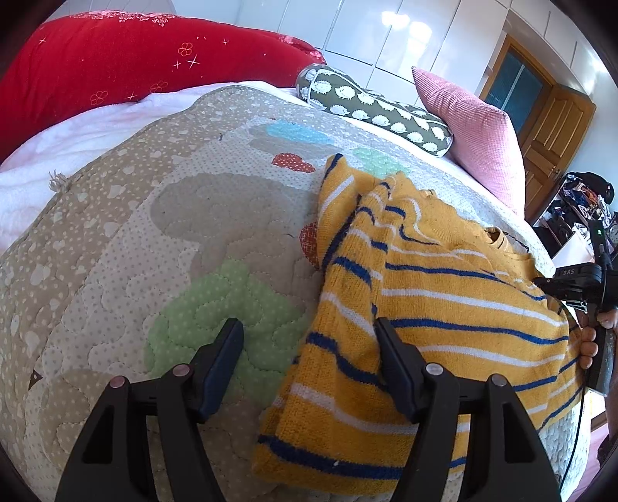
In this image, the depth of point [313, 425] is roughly 2.6 inches.
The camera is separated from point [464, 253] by 6.9 inches.
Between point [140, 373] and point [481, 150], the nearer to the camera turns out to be point [140, 373].
